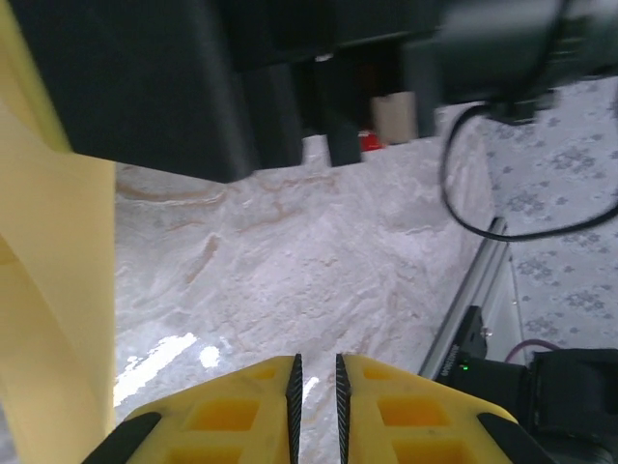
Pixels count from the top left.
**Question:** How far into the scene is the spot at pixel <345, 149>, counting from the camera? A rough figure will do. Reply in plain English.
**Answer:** The range from the camera to the spot at pixel <345, 149> is 0.09 m.

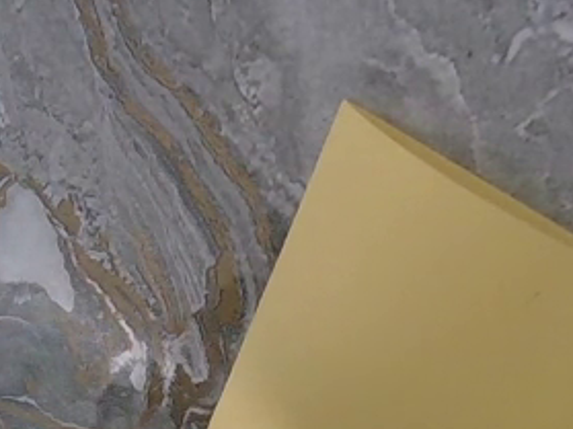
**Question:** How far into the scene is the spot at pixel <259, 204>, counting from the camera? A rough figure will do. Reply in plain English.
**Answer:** The range from the camera to the spot at pixel <259, 204> is 0.10 m.

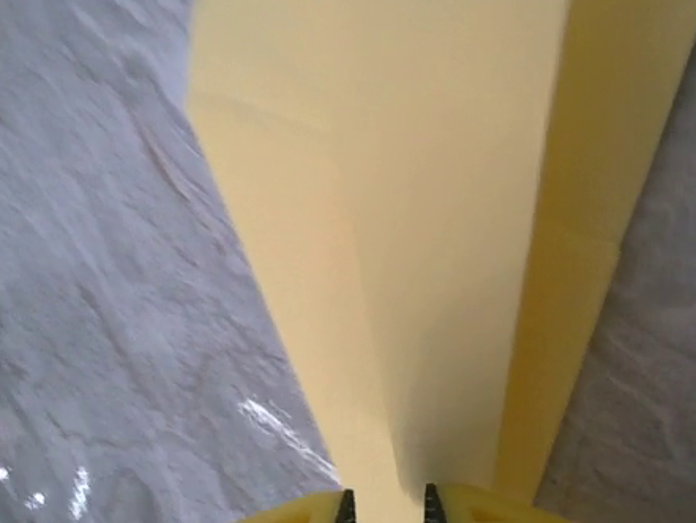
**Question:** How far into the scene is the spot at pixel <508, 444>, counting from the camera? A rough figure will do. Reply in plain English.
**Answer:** The range from the camera to the spot at pixel <508, 444> is 0.09 m.

